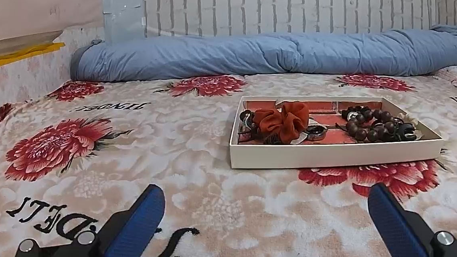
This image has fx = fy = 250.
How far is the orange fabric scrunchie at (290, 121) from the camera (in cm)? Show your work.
Actual size ≈ 7.5 cm
Edge pixels: (260, 131), (308, 116)
Size in the image = √((308 − 260)² + (131 − 116)²) = 50 px
Depth = focal length × actual size / size in the image = 250 × 7.5 / 50 = 37.5 cm
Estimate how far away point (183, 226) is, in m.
0.220
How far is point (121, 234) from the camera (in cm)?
6.8
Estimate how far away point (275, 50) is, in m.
0.913
